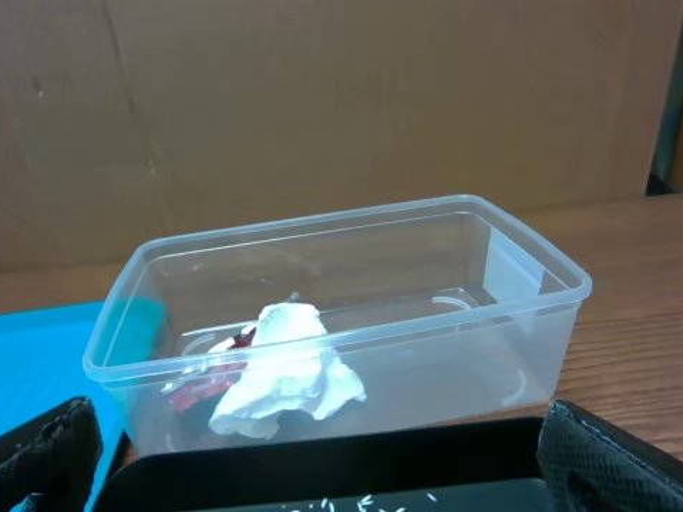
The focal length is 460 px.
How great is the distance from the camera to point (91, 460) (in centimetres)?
9.1

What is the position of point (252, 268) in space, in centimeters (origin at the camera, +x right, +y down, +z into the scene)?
(-8.4, 1.1, 43.3)

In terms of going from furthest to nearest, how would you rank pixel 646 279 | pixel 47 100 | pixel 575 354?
pixel 47 100, pixel 646 279, pixel 575 354

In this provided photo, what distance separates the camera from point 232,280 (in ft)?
1.425

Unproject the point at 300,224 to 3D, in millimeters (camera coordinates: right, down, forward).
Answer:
(-38, -30, 425)

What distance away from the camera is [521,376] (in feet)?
1.046

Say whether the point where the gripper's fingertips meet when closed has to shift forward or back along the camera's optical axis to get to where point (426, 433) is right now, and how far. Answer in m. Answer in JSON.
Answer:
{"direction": "forward", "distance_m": 0.172}

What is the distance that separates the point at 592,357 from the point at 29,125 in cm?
63.6

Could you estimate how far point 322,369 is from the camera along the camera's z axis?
0.280 meters

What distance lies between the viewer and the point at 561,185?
64.6 centimetres

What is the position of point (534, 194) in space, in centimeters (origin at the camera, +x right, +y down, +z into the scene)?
(26.4, -8.5, 64.7)

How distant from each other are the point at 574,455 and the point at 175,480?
24.8 centimetres

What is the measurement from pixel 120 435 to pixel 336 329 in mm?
201

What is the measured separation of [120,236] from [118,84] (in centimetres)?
19.6

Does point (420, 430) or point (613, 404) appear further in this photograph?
point (613, 404)

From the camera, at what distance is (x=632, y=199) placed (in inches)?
26.06

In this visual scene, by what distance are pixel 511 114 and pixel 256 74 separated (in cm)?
32.1

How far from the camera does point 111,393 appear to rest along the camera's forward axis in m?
0.261

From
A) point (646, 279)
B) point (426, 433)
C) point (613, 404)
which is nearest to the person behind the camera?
point (426, 433)

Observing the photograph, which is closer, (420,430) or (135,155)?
(420,430)

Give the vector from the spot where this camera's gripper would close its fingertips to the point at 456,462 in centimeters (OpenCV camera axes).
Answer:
(7.2, 8.7, 17.9)

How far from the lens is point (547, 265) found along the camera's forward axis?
336mm

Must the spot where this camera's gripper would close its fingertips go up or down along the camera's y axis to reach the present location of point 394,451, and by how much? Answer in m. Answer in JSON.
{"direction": "down", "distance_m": 0.079}

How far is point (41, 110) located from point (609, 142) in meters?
0.716

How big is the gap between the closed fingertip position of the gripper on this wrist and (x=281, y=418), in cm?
22.2

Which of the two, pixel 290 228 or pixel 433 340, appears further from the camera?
pixel 290 228

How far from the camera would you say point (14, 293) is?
550mm
